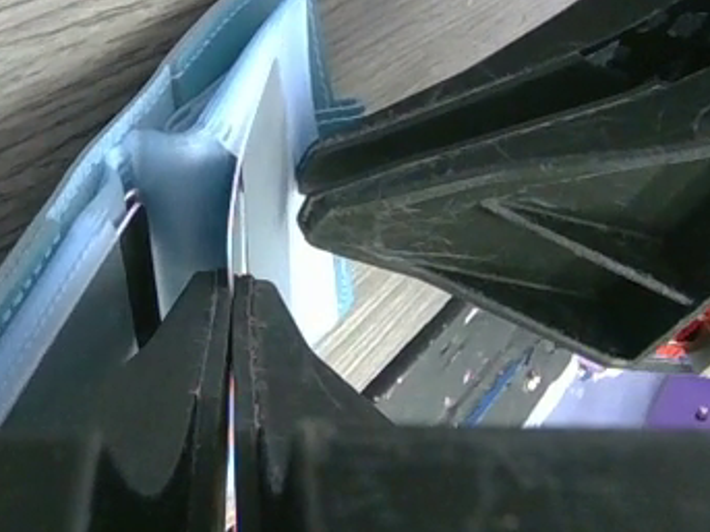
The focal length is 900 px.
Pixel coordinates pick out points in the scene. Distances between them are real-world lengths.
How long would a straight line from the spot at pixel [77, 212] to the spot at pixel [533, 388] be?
approx. 34.0 centimetres
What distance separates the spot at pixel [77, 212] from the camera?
approx. 13.2 centimetres
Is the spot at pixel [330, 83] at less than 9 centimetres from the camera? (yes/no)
no
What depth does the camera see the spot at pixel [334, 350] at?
approx. 26.0 centimetres
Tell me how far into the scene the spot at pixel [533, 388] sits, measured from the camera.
approx. 44.3 centimetres
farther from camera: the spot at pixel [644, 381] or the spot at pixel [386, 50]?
the spot at pixel [644, 381]
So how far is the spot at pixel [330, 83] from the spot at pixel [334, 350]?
approx. 8.4 centimetres
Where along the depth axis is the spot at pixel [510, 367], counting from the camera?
approx. 40.9 centimetres
